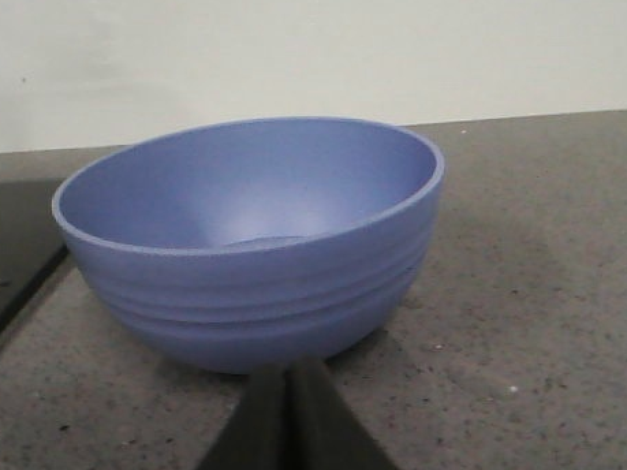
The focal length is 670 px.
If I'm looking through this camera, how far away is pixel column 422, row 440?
It's roughly 22.2 centimeters from the lens.
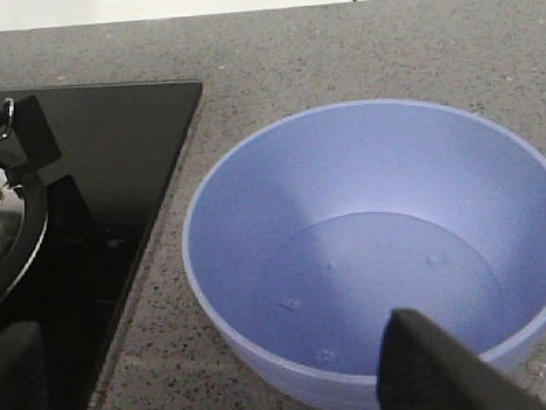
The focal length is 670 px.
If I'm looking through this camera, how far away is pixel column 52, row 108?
It's roughly 48.1 centimeters from the lens.
